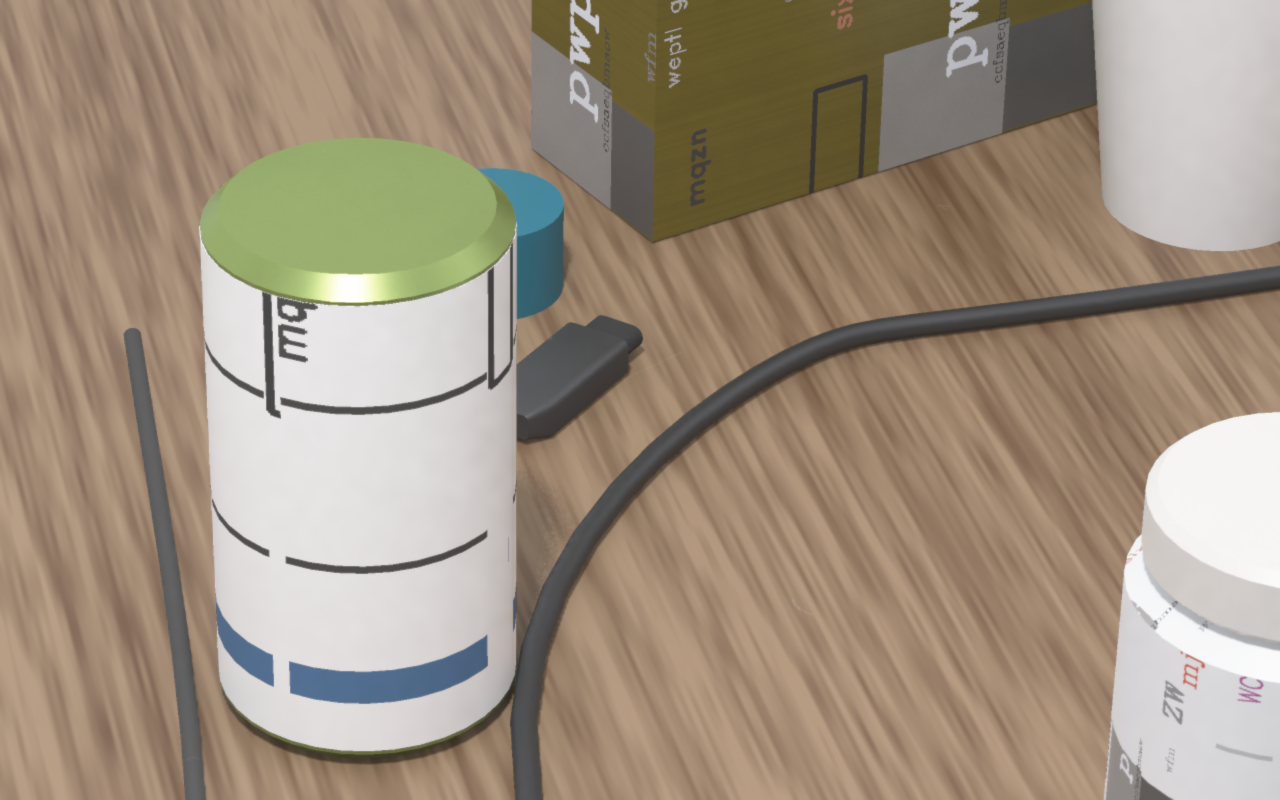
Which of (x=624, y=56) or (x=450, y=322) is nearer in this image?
(x=450, y=322)

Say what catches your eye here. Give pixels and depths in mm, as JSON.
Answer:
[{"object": "plug", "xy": [571, 373], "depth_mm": 1068}]

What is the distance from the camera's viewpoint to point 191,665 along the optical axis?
3.198ft

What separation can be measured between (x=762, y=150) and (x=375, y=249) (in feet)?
0.886

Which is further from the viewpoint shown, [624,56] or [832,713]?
[624,56]

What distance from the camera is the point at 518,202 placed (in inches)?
43.77

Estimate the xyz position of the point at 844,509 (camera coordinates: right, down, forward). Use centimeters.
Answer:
(4.9, 2.6, 103.8)

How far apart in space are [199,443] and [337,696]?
0.452 ft

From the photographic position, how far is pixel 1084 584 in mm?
1013

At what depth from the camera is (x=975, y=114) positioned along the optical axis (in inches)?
46.74

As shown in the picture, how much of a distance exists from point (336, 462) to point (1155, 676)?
8.14 inches

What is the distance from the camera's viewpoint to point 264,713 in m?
0.950

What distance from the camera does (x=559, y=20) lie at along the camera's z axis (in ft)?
3.778

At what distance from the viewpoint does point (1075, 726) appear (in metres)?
0.966

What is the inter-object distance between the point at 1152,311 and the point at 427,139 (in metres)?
0.208

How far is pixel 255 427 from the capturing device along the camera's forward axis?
91.0 centimetres

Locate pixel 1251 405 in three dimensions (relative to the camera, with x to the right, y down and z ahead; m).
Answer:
(0.151, 0.001, 1.081)

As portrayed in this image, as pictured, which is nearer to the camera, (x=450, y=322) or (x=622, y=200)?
(x=450, y=322)
